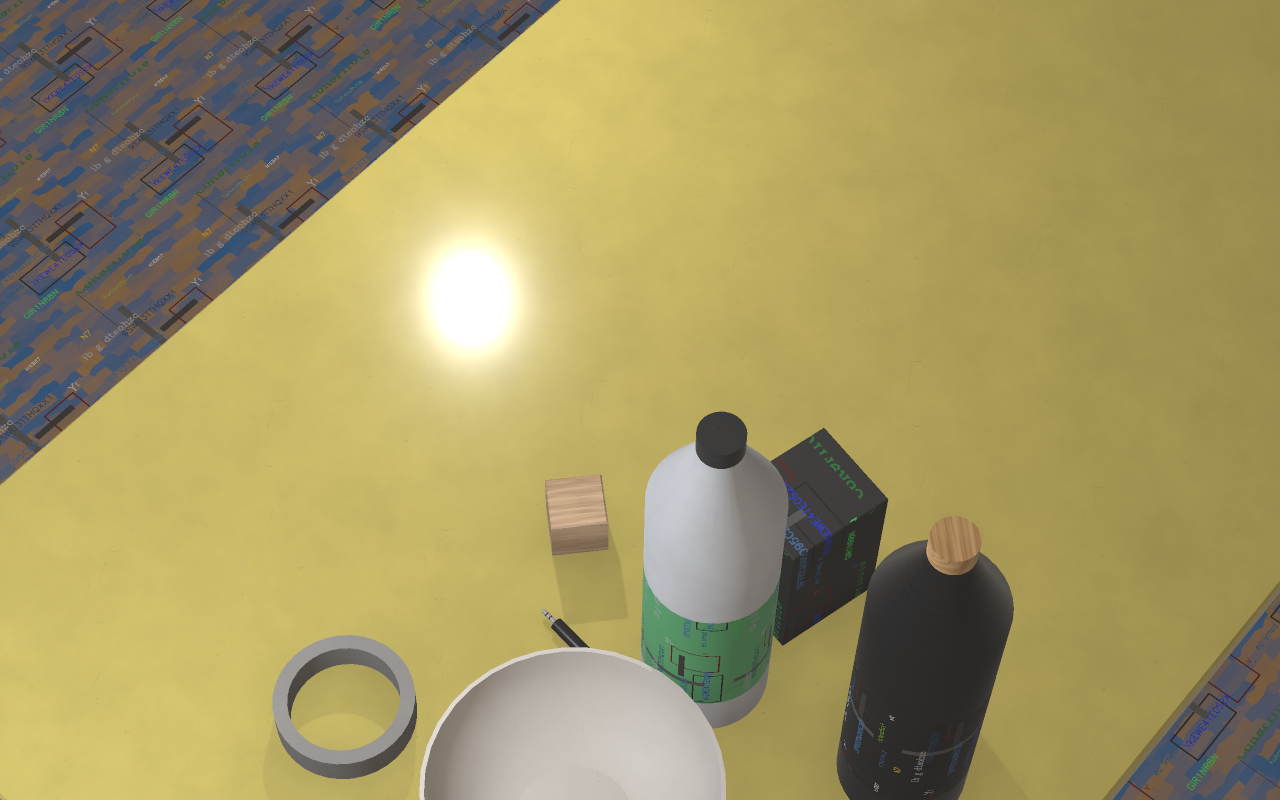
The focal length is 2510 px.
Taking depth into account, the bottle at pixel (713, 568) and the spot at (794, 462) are 18 centimetres apart.
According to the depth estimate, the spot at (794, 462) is 168 centimetres from the camera.
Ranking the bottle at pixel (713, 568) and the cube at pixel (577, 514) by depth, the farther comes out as the cube.
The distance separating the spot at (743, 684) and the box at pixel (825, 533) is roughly 12 centimetres.
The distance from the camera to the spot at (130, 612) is 175 centimetres.
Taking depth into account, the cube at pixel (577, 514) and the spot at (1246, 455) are 49 centimetres apart.
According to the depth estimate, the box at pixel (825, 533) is 165 centimetres from the camera.
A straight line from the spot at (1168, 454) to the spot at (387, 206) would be 62 centimetres long.
